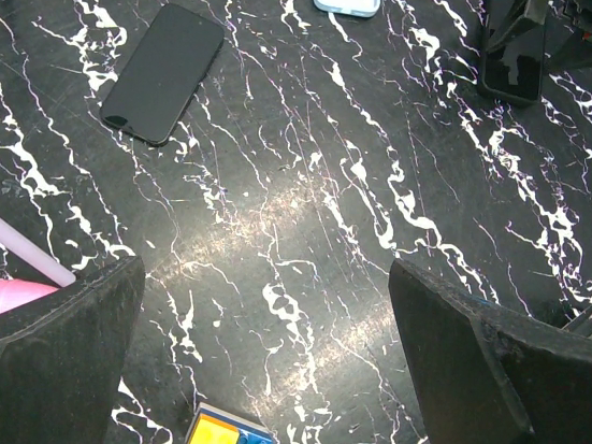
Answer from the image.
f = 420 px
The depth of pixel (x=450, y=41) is 50.4 cm.
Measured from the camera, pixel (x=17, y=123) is 37.7 cm away.
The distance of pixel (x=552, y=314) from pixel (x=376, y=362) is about 20.7 cm.
